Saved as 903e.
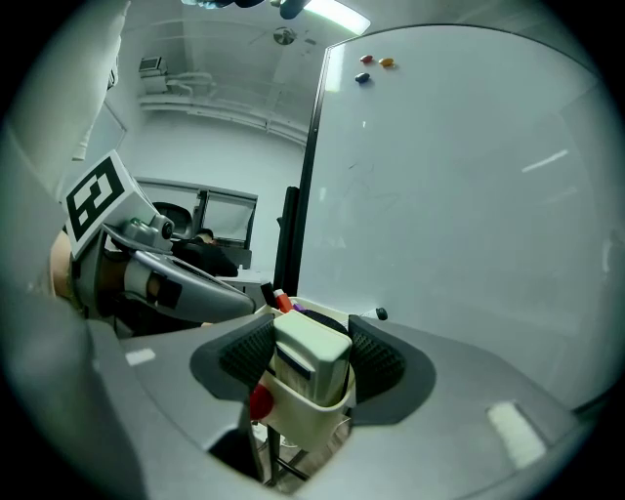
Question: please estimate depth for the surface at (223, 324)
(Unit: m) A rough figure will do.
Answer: about 0.08 m

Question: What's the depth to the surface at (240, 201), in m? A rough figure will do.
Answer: about 2.16 m

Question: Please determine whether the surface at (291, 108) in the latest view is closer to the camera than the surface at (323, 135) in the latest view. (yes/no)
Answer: no

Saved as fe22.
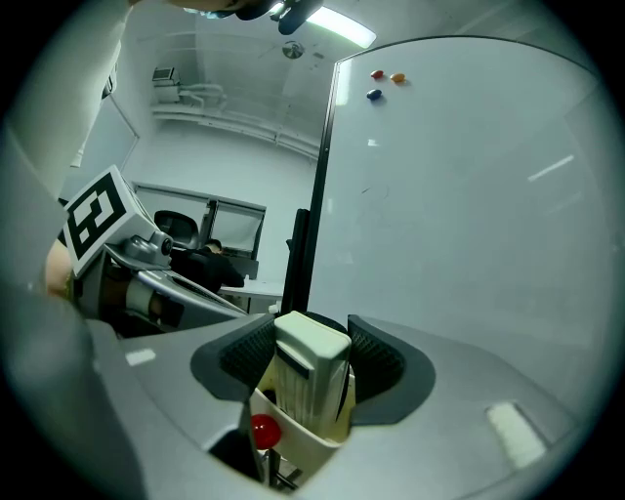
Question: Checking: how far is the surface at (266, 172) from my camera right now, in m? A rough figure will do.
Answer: about 2.14 m

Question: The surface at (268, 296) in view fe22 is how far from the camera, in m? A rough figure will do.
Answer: about 1.60 m

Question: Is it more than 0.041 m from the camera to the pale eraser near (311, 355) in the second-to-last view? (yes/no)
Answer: yes

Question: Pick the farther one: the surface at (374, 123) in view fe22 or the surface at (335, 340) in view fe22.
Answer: the surface at (374, 123) in view fe22

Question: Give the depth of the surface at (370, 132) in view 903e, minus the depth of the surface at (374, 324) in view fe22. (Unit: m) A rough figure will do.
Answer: 0.09 m

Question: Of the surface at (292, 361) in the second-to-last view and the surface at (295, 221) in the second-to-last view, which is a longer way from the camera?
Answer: the surface at (295, 221) in the second-to-last view

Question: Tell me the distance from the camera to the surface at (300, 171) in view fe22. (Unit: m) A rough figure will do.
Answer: about 2.30 m

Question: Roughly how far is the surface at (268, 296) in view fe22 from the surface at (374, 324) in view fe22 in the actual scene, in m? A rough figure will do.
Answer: about 1.71 m

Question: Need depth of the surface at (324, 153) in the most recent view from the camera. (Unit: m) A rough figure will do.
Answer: about 0.23 m

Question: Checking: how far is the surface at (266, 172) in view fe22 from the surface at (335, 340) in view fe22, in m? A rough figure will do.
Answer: about 2.50 m

